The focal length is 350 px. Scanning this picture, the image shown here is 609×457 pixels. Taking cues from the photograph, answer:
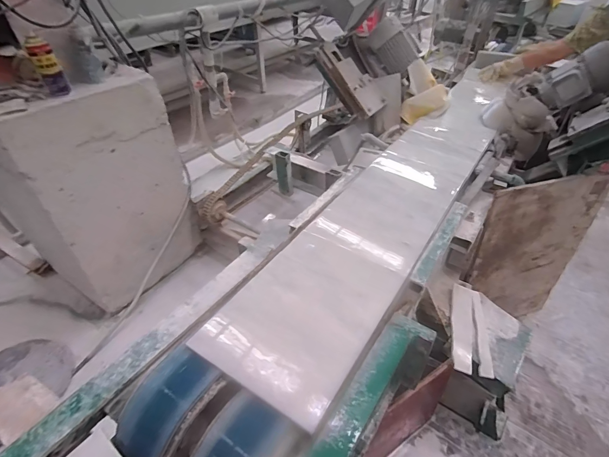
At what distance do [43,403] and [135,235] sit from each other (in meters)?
0.882

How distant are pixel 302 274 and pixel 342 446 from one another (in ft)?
1.198

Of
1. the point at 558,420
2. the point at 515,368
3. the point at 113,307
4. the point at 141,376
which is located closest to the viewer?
the point at 141,376

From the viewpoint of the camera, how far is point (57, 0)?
1.195m

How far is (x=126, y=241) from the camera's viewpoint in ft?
5.034

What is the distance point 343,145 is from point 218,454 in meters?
1.125

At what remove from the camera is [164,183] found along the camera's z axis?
5.161 ft

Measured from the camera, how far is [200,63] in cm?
209.1

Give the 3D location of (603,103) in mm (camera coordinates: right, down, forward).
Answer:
(928, -385, 1006)

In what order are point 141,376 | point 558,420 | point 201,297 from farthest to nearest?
point 558,420, point 201,297, point 141,376

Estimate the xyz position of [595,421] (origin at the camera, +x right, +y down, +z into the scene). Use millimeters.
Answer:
(1085, 717, 1207)

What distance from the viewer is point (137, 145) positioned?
1440 millimetres

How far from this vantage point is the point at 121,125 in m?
1.368

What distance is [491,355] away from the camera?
103.9 centimetres

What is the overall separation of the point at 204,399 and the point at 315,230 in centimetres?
46.8

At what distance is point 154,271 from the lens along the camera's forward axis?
1667mm

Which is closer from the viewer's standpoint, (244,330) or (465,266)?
(244,330)

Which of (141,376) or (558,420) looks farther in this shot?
(558,420)

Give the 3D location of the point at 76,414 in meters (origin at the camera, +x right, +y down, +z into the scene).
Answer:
(-0.401, 0.331, 0.656)

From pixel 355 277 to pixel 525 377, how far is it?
1.062m

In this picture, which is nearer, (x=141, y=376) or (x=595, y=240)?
(x=141, y=376)

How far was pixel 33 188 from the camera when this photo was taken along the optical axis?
121.1 centimetres

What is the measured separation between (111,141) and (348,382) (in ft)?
4.039
